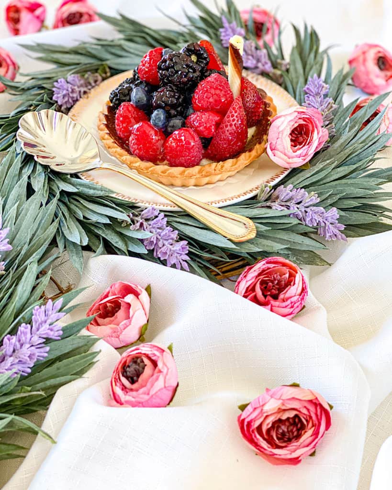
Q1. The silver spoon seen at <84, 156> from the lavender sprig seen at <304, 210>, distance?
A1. about 13.5cm

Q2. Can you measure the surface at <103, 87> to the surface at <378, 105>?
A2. about 18.5cm

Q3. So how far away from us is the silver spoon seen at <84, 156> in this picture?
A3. about 50.0cm

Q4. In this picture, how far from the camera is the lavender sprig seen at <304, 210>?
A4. about 47.0cm

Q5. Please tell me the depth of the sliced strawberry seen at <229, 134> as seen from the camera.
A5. about 49.4cm

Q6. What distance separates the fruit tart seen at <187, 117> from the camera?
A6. about 50.7cm

